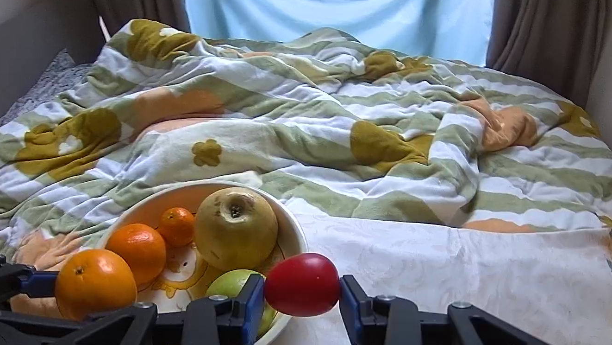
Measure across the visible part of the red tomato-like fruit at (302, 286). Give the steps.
True span ≈ 2.6 cm
Opposite edges: (302, 253), (302, 316)
Apparent span = 316 - 253 = 63 px
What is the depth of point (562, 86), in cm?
104.1
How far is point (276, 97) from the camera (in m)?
0.84
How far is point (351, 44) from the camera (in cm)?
106.7
